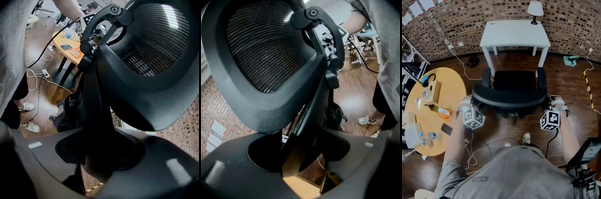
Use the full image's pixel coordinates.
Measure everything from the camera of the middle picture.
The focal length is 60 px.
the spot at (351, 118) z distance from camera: 712 mm
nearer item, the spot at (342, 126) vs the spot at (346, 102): the spot at (342, 126)
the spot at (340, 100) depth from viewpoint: 1032 mm
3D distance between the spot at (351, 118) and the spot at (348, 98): 406 mm
